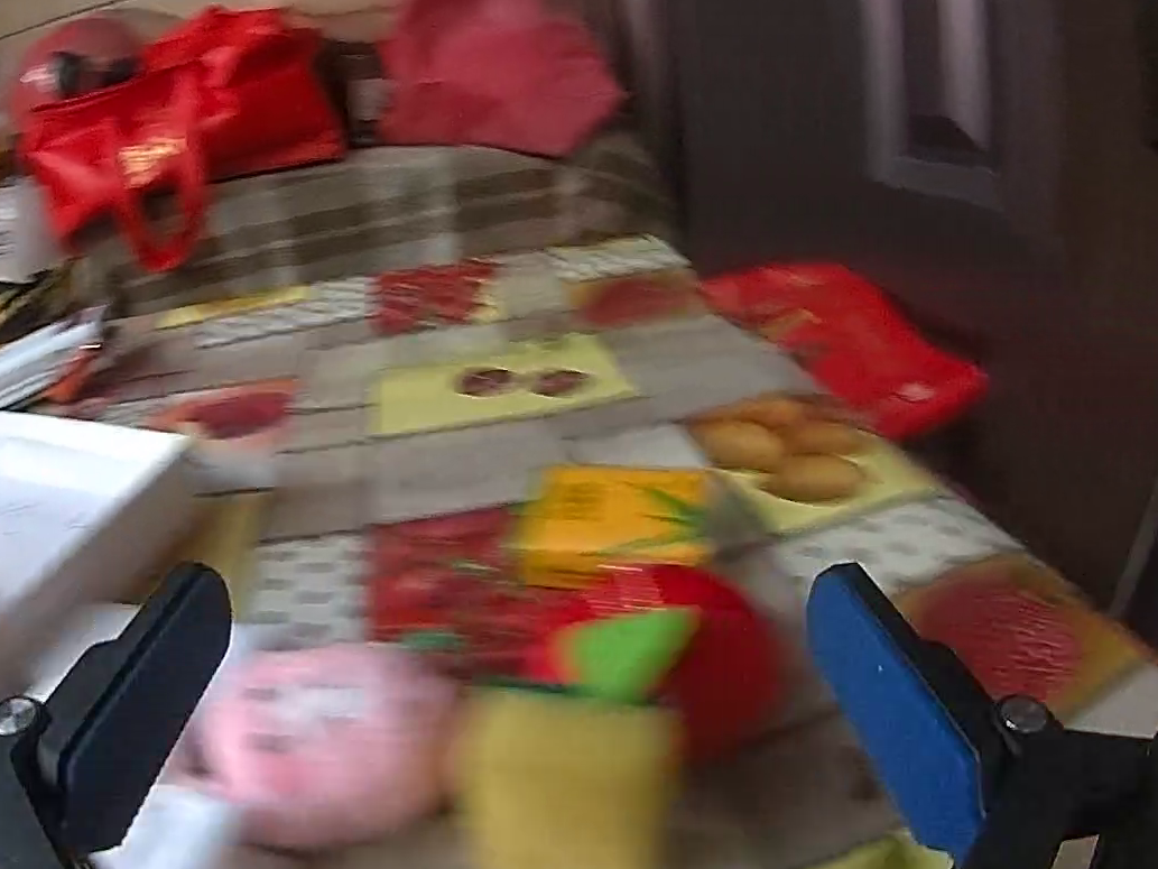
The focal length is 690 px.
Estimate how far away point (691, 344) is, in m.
0.474
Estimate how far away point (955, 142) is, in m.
0.537
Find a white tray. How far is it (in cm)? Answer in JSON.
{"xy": [36, 516], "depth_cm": 31.3}
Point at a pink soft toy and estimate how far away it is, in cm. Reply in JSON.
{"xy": [330, 743], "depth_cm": 15.2}
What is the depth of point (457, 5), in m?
0.709
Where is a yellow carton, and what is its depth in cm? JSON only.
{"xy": [591, 520], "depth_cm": 25.4}
